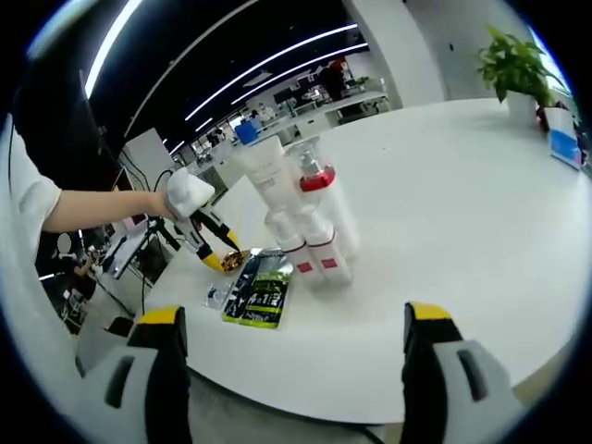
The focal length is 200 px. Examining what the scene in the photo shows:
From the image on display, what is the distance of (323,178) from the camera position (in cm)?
19.9

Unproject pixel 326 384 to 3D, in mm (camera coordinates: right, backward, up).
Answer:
(32, -138, -160)

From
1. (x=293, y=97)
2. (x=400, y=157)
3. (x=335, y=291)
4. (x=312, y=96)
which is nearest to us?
(x=335, y=291)

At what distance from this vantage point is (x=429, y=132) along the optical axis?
1.501 feet

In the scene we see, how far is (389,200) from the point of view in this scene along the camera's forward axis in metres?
0.316

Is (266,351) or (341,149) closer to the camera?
(266,351)

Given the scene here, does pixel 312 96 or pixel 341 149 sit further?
pixel 312 96

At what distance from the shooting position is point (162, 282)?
47.4 cm

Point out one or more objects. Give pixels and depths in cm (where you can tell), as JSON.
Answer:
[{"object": "green sachet", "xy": [259, 292], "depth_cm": 28.1}, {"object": "table", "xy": [462, 213]}, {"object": "potted plant", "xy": [513, 61]}, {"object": "blue box", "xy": [562, 144]}]

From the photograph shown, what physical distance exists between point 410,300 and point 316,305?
0.372ft

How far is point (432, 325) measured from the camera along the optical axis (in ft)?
0.226

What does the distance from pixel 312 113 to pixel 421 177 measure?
265.5cm

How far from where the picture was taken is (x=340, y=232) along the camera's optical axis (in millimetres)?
226

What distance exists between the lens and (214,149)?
293.0 centimetres

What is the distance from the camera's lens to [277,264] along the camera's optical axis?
31.7cm

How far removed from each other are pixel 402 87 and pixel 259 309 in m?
2.722

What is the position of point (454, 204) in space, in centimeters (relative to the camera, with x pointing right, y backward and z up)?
(25.2, -22.8, 2.6)

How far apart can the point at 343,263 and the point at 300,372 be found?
133 mm
